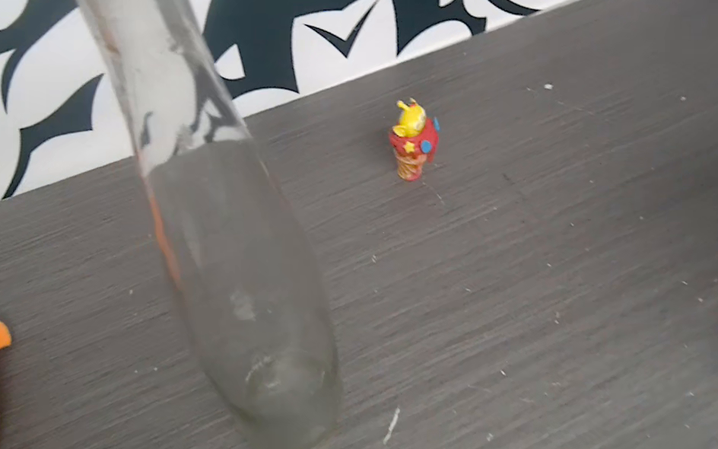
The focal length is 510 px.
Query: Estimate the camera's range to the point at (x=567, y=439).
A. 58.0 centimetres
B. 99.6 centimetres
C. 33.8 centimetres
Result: C
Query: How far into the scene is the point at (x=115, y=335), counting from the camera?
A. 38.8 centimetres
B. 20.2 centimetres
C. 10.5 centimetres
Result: A
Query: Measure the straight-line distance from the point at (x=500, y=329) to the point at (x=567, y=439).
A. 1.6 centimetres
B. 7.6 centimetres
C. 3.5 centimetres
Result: B
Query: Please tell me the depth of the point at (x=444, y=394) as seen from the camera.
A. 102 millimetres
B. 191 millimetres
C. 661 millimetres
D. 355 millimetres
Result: D
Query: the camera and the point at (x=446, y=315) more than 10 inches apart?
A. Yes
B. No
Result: A
